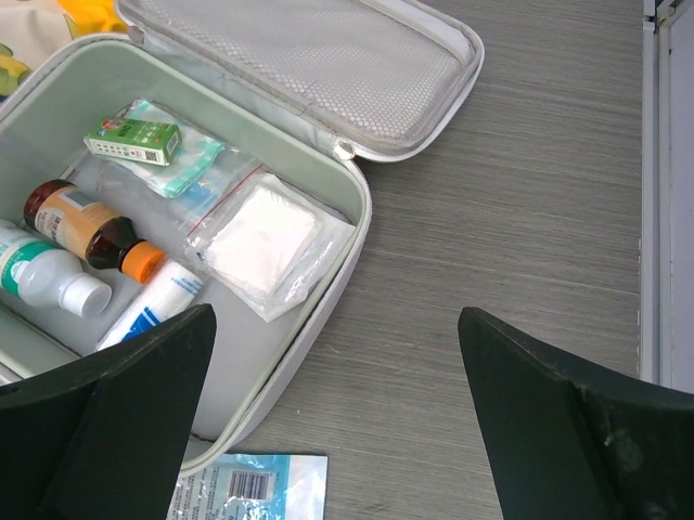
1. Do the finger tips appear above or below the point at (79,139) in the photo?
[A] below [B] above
A
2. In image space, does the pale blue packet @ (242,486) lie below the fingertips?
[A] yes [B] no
A
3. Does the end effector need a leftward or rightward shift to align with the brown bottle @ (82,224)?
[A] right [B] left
B
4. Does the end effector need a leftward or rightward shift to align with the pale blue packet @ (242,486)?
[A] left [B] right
A
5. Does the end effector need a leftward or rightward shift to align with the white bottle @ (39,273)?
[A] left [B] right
A
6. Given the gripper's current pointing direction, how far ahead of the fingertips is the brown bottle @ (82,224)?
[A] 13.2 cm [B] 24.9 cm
A
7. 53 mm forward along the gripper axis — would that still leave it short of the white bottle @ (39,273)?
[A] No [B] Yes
B
